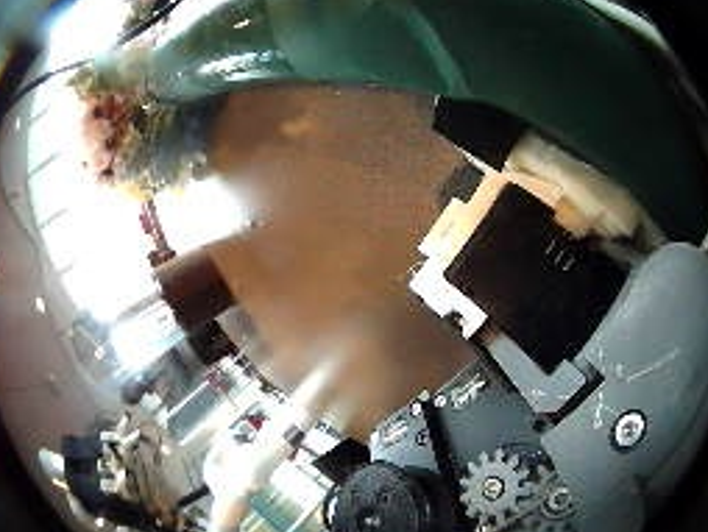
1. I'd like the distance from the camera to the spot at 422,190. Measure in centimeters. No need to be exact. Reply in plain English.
Measured from the camera, the spot at 422,190 is 8 centimeters away.
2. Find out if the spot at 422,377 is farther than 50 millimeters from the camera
Yes
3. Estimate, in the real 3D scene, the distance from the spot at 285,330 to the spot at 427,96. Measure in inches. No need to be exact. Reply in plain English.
From the spot at 285,330 to the spot at 427,96 it is 9 inches.
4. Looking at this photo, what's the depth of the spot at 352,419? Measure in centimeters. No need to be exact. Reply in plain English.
From where the picture was taken, the spot at 352,419 is about 26 centimeters away.
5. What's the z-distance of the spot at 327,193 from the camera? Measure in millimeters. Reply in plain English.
The spot at 327,193 has a depth from the camera of 108 millimeters.
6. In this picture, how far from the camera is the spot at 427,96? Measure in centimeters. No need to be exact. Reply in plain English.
The camera sees the spot at 427,96 at a depth of 6 centimeters.
